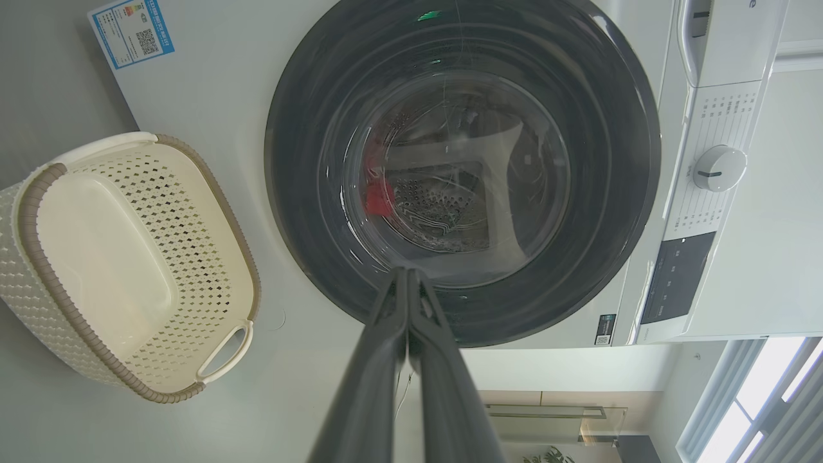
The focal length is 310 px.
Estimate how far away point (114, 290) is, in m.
0.425
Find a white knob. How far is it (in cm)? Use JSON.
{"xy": [718, 167], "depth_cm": 32.8}
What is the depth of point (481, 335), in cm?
45.8
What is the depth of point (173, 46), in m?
0.343
